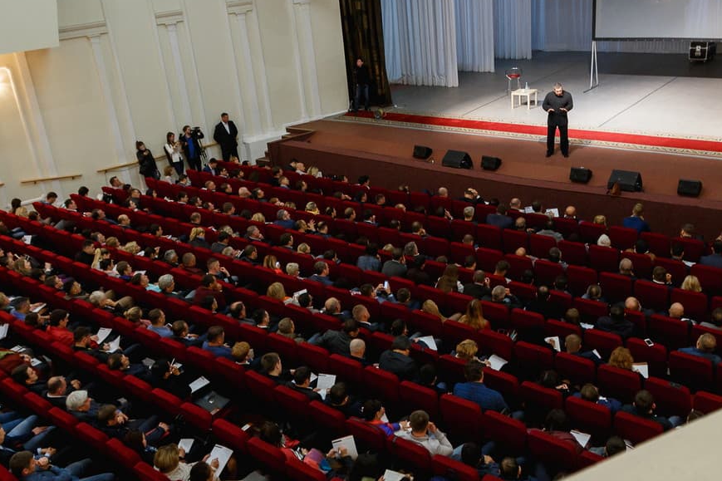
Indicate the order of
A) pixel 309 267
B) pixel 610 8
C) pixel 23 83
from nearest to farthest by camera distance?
pixel 309 267 → pixel 23 83 → pixel 610 8

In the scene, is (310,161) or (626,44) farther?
(626,44)

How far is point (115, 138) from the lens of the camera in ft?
44.1

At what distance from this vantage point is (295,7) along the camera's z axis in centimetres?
1530

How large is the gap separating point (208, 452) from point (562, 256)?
483cm

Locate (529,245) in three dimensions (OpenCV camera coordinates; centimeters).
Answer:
(206, 6, 858)

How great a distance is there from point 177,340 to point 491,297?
3.10 metres

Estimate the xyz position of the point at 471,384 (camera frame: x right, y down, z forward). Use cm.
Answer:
(87, 113, 550)

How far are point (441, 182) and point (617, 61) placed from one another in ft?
26.6

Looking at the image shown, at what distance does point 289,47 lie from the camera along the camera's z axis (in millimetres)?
15423

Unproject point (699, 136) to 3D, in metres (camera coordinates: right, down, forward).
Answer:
(5.49, -1.68, 11.41)

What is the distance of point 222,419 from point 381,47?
1246 cm

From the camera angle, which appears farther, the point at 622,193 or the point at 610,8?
the point at 610,8

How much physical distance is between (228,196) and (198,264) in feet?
8.13

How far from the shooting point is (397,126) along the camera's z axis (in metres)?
14.8

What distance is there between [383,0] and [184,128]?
7324mm

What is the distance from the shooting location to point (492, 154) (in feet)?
39.9

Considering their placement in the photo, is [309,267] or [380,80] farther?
[380,80]

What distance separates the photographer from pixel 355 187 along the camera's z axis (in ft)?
36.3

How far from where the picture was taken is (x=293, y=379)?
232 inches

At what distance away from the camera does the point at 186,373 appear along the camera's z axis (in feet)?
20.2

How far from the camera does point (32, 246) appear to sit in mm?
9174

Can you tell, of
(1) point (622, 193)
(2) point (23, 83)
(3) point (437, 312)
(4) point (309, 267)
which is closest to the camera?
(3) point (437, 312)
